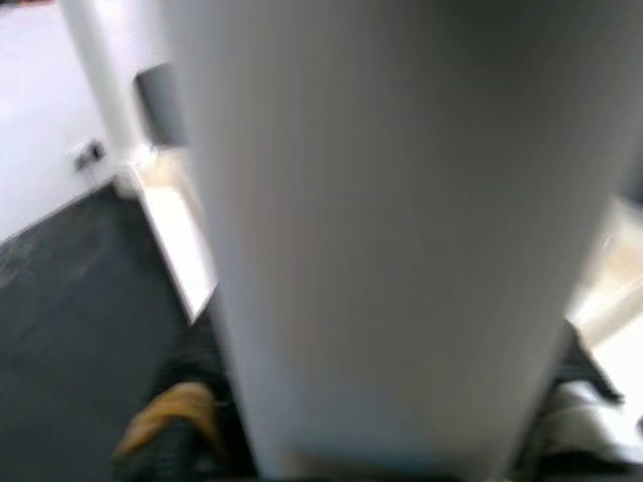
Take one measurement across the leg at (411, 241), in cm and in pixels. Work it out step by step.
Real size ≈ 4.5 cm
Edges: (210, 241), (596, 241)
Apparent size = 596 − 210 = 386 px
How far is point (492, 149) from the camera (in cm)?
3.7
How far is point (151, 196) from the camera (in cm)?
38.2
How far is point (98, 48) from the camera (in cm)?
40.3
